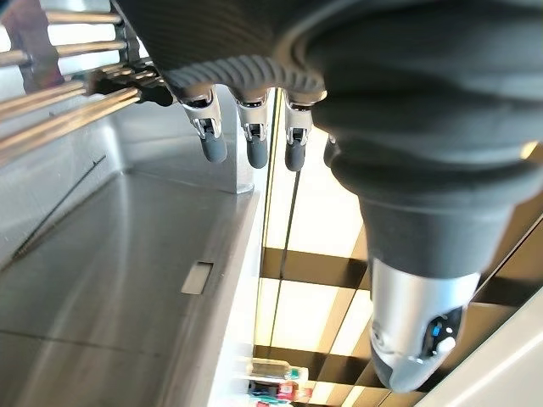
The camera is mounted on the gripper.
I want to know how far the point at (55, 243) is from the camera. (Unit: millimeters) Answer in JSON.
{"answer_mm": 348}
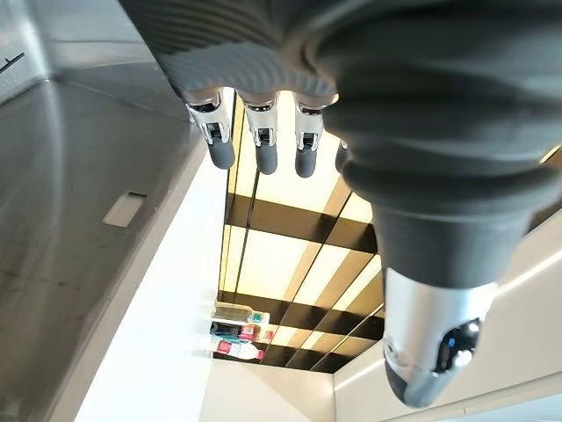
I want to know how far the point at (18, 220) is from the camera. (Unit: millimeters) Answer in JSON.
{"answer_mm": 259}
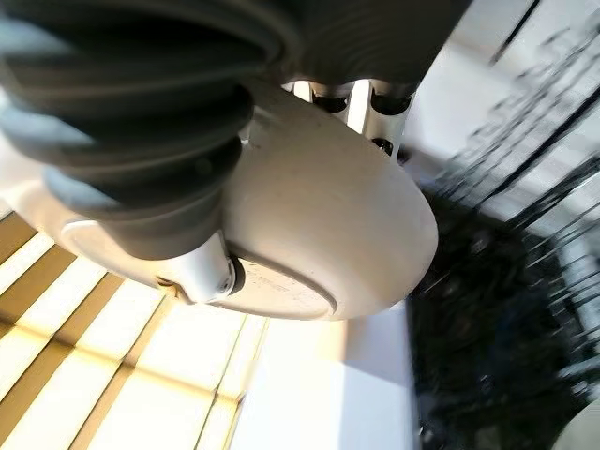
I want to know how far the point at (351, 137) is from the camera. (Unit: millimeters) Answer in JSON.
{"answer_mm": 81}
